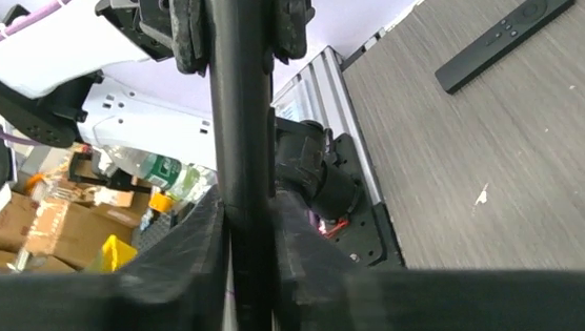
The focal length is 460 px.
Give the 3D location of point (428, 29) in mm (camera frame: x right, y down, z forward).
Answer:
(179, -180, 606)

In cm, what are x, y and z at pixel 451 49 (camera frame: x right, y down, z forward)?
(19.3, -14.2, 56.2)

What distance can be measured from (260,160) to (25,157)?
2.681 feet

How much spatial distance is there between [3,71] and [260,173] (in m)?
0.39

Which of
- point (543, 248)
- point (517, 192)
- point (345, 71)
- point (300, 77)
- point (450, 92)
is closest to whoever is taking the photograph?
point (543, 248)

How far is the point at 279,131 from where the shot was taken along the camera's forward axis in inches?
19.21

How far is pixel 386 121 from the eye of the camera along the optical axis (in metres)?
0.59

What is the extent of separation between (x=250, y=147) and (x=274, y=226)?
0.75 inches

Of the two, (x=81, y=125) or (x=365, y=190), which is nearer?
(x=81, y=125)

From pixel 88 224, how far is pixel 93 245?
14.2 cm

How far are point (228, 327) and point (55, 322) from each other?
90 millimetres

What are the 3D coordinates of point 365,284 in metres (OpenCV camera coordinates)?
(0.005, 0.009, 0.036)

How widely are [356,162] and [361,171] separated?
0.02 metres

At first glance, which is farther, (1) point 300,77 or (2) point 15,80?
(1) point 300,77

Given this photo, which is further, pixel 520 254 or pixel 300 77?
pixel 300 77

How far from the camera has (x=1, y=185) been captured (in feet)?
2.00

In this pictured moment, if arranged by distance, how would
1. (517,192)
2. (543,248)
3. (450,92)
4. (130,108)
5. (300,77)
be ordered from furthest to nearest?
(300,77), (450,92), (130,108), (517,192), (543,248)

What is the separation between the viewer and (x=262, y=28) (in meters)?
0.09

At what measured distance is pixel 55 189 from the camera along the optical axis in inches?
121.16

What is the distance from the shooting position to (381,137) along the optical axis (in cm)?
59.0

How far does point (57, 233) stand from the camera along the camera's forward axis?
282.4 centimetres

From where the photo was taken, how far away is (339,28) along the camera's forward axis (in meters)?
0.74

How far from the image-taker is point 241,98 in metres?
0.10
